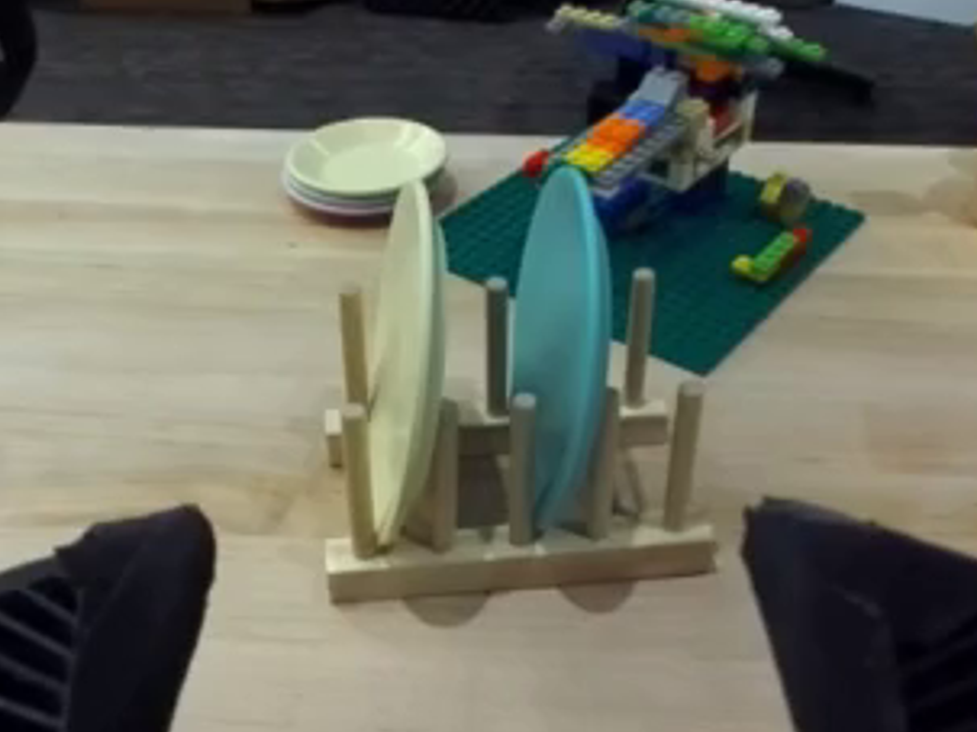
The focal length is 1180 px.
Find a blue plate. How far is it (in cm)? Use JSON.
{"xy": [562, 285], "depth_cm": 35.7}
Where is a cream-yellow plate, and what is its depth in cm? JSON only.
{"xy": [362, 156], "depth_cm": 58.9}
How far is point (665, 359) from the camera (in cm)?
48.2
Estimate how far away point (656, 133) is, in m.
0.496
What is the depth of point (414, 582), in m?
0.378
